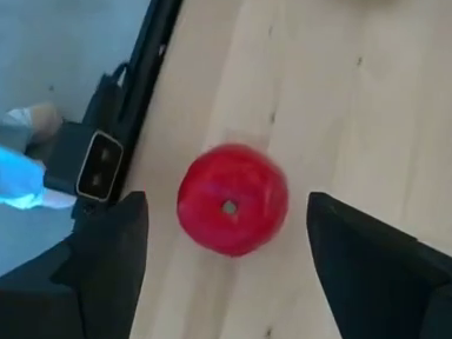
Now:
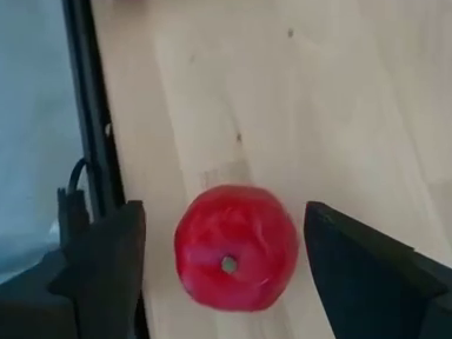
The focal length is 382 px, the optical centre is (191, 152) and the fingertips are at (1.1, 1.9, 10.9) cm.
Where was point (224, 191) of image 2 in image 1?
[247, 150]
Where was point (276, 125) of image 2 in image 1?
[307, 124]
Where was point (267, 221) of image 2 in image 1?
[275, 190]
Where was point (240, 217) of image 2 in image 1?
[256, 176]
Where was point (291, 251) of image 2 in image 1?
[279, 222]
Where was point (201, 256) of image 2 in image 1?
[209, 191]
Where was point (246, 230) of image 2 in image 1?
[256, 188]
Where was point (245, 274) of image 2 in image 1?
[238, 220]
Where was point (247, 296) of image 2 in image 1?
[228, 238]
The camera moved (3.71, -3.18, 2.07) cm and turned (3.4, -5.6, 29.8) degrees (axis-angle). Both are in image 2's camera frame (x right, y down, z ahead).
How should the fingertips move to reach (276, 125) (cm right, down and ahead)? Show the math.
In image 1: (307, 124)
Lens distortion: small
With the camera's turn undone = (307, 124) rotated by (-3.4, 5.6, -29.8) degrees = (322, 80)
Parallax in x = 322 - 276 = 46 px
Pixels from centre = 322 - 191 = 131 px
Depth = (focal length * move right - pixels from centre * move ahead) / parallax = (382 * 3.71 - 131 * 2.07) / 46 = (1417.22 - 271.17) / 46 = 1146.05 / 46 = 24.9 cm
Right of the camera = (x - centre x) * depth / focal length = (276 - 191) * 24.9 / 382 = 5.5 cm
Down from the camera = (y - centre y) * depth / focal length = (125 - 152) * 24.9 / 382 = -1.8 cm
Offset = (right, down, depth) - fingertips = (5.5, -1.8, 24.9) - (1.1, 1.9, 10.9) = (4.4, -3.7, 14.0) cm
If I closed now, would that point be between the fingertips? no
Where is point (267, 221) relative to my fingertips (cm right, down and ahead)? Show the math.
In image 1: (275, 190)
Lens distortion: small
With the camera's turn undone = (275, 190) rotated by (-3.4, 5.6, -29.8) degrees = (328, 155)
Parallax in y = 155 - 221 = -66 px
Pixels from centre = 155 - 152 = 3 px
Depth = (focal length * move down - pixels from centre * move ahead) / parallax = (382 * (-3.18) - 3 * 2.07) / (-66) = (-1214.76 - 6.21) / (-66) = -1220.97 / (-66) = 18.5 cm
Right of the camera = (x - centre x) * depth / focal length = (267 - 191) * 18.5 / 382 = 3.7 cm
Down from the camera = (y - centre y) * depth / focal length = (221 - 152) * 18.5 / 382 = 3.3 cm
Offset = (right, down, depth) - fingertips = (3.7, 3.3, 18.5) - (1.1, 1.9, 10.9) = (2.6, 1.4, 7.6) cm
If I closed now, would that point be between the fingertips? no
